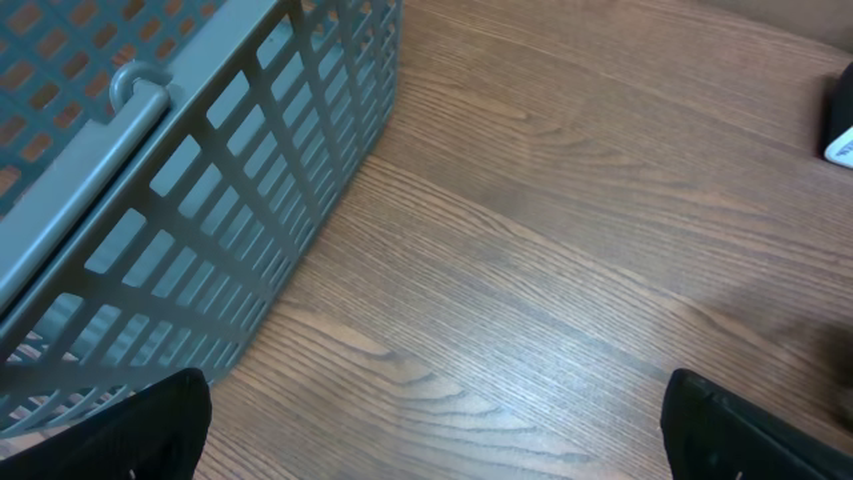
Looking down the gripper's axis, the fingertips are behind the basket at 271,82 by 0.15 m.
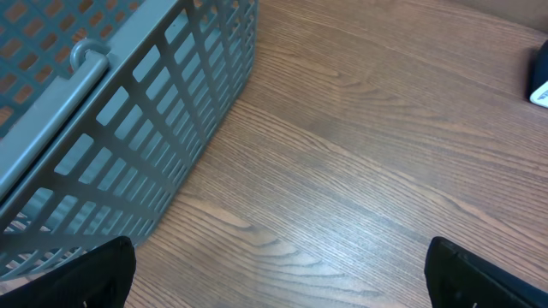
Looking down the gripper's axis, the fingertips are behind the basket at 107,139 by 0.09 m.
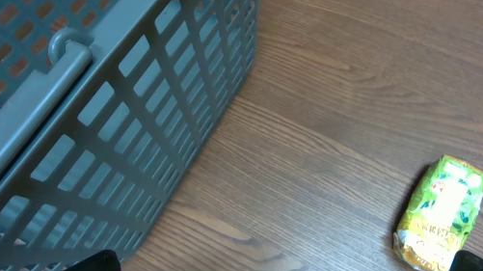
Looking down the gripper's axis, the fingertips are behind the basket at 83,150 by 0.09 m.
